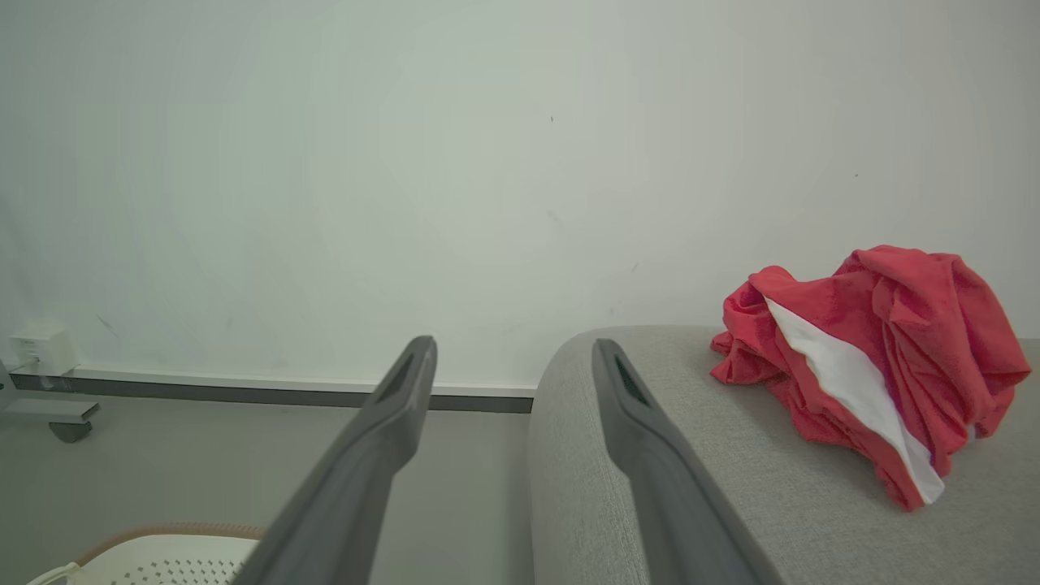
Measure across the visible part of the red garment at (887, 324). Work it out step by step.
Actual size ≈ 15.8 cm
Opposite edges: (808, 439), (936, 254)
Size in the image = √((936 - 808)² + (439 - 254)²) = 225 px
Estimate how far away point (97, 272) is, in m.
0.736
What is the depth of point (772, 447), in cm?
31.6
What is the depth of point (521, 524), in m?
0.646
